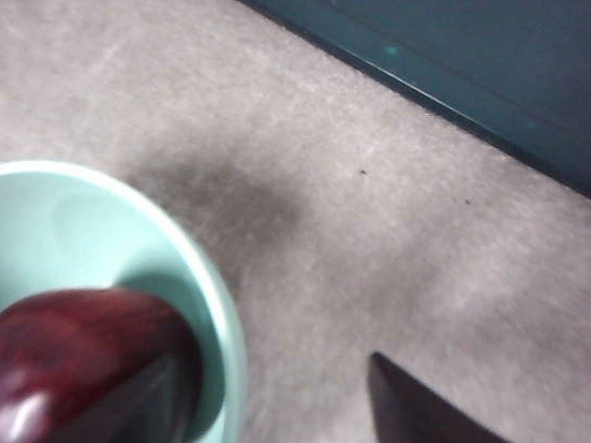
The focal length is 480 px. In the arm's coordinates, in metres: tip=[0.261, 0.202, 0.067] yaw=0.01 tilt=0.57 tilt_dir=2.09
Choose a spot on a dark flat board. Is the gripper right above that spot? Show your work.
Dark flat board: pixel (475, 62)
Going straight down, the gripper lands at: (273, 369)
Gap right in the image ~ 0.055 m
Gap up in the image ~ 0.093 m
Image right, in the arm's axes = (cos(yaw), sin(yaw)) = (cos(0.01), sin(0.01)) = (1.000, 0.010)
Image up, in the arm's axes = (-sin(yaw), cos(yaw)) = (-0.010, 1.000)
Move = gap right * image right + gap up * image up = 0.055 * (1.000, 0.010) + 0.093 * (-0.010, 1.000) = (0.054, 0.094) m
Goal = tip + move = (0.261, 0.202) + (0.054, 0.094) = (0.315, 0.296) m
Length of the move = sqrt(0.054**2 + 0.094**2) = 0.108 m
Lined up (within 0.02 m)? 0.108 >= 0.02, so no
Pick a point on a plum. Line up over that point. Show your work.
Plum: pixel (69, 364)
Going straight down, the gripper lands at: (273, 369)
Gap right in the image ~ -0.045 m
Gap up in the image ~ 0.002 m
Image right, in the arm's axes = (cos(yaw), sin(yaw)) = (cos(0.01), sin(0.01)) = (1.000, 0.010)
Image up, in the arm's axes = (-sin(yaw), cos(yaw)) = (-0.010, 1.000)
Move = gap right * image right + gap up * image up = -0.045 * (1.000, 0.010) + 0.002 * (-0.010, 1.000) = (-0.045, 0.002) m
Goal = tip + move = (0.261, 0.202) + (-0.045, 0.002) = (0.216, 0.204) m
Length of the move = sqrt((-0.045)**2 + 0.002**2) = 0.045 m
Lined up before the move (within 0.02 m)? 0.045 >= 0.02, so no
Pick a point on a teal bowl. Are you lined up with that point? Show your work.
Teal bowl: pixel (26, 223)
Going straight down, the gripper lands at: (273, 369)
Gap right in the image ~ -0.083 m
Gap up in the image ~ 0.042 m
Image right, in the arm's axes = (cos(yaw), sin(yaw)) = (cos(0.01), sin(0.01)) = (1.000, 0.010)
Image up, in the arm's axes = (-sin(yaw), cos(yaw)) = (-0.010, 1.000)
Move = gap right * image right + gap up * image up = -0.083 * (1.000, 0.010) + 0.042 * (-0.010, 1.000) = (-0.083, 0.041) m
Goal = tip + move = (0.261, 0.202) + (-0.083, 0.041) = (0.178, 0.243) m
Length of the move = sqrt((-0.083)**2 + 0.041**2) = 0.093 m
Lined up (within 0.02 m)? 0.093 >= 0.02, so no
